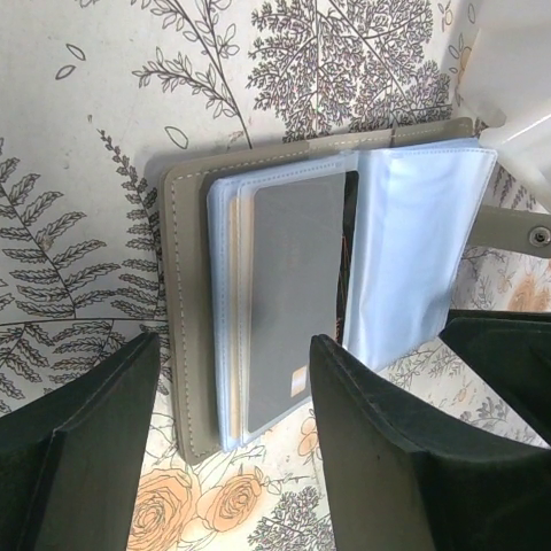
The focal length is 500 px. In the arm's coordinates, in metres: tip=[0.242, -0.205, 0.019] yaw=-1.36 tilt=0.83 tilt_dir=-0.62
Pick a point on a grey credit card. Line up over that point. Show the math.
Grey credit card: pixel (297, 209)
Where the gripper would land: (226, 338)
Error right in the image ≈ 0.027 m
Error up in the image ≈ 0.036 m
Image right, in the arm's axes = (cos(yaw), sin(yaw)) = (cos(-1.36), sin(-1.36)) = (0.209, -0.978)
Image up, in the arm's axes = (-sin(yaw), cos(yaw)) = (0.978, 0.209)
Move = error right × image right + error up × image up = 0.027 × (0.209, -0.978) + 0.036 × (0.978, 0.209) = (0.041, -0.019) m
Target = tip + move = (0.242, -0.205) + (0.041, -0.019) = (0.283, -0.224) m
Length of the move = √(0.041² + (-0.019)²) = 0.045 m
Lined up already (within 0.02 m)? 0.045 ≥ 0.02, so no
